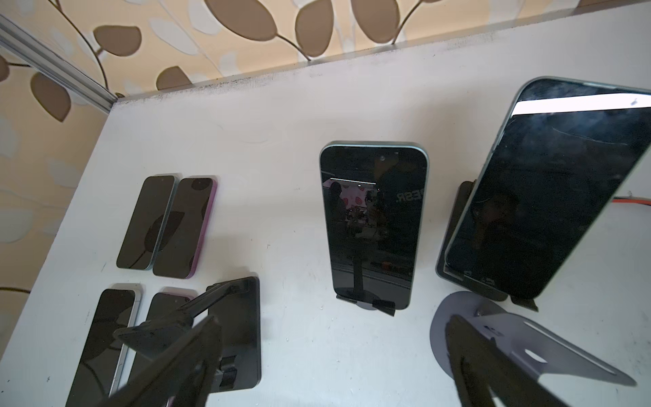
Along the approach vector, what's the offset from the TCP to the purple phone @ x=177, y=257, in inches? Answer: about 8.0 in
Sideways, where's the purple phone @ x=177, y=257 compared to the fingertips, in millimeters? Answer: left by 232 mm
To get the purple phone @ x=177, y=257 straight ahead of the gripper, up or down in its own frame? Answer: down
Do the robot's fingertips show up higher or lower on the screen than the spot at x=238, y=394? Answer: higher
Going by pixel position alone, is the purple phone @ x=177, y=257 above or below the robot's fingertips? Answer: above
